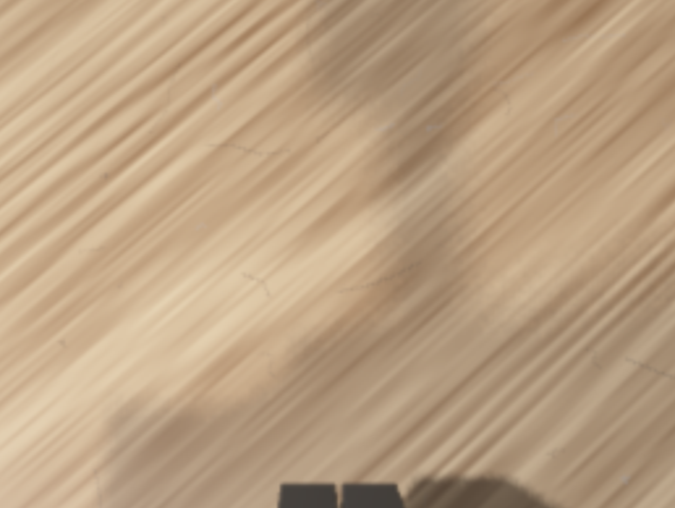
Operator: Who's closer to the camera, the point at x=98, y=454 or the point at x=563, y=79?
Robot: the point at x=98, y=454
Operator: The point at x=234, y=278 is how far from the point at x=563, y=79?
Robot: ~3.4 inches
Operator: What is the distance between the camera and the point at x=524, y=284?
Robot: ~7.1 inches
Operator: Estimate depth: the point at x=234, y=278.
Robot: ~7.3 inches
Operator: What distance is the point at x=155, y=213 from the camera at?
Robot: ~7.6 inches
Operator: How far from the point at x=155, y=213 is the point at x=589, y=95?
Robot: ~3.9 inches
